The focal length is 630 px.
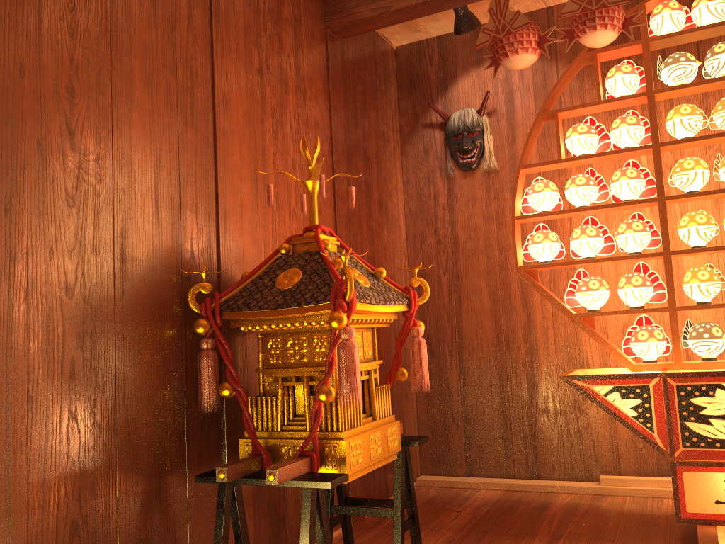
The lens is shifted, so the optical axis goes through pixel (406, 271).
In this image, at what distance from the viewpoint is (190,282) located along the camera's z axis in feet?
6.54

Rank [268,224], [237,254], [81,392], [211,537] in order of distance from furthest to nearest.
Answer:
[268,224], [237,254], [211,537], [81,392]

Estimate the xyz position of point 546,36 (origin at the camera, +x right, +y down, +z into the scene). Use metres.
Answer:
(0.56, -0.94, 2.50)

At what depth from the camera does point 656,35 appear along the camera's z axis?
2.68 meters

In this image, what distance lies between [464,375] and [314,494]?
1.84 metres

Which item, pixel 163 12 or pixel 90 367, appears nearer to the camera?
pixel 90 367

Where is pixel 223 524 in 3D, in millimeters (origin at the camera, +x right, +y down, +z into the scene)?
(-518, 714, 1771)

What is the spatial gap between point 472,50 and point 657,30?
3.92 feet

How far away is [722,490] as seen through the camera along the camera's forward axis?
2239 mm

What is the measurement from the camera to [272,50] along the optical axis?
2.55 meters

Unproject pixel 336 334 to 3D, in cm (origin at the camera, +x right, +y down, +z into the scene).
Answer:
(-21, 19, 193)

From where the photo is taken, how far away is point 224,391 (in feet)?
6.25

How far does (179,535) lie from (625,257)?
1.90 meters

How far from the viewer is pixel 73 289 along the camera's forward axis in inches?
63.3

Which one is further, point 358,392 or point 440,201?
point 440,201

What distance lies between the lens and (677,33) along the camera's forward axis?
8.27 ft

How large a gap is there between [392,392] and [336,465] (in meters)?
1.47

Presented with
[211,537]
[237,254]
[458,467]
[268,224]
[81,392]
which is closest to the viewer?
[81,392]

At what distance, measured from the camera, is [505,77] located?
11.3 feet

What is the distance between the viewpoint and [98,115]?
5.68 feet

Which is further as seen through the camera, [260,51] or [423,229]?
[423,229]

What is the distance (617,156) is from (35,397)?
224cm

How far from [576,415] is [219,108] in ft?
7.32
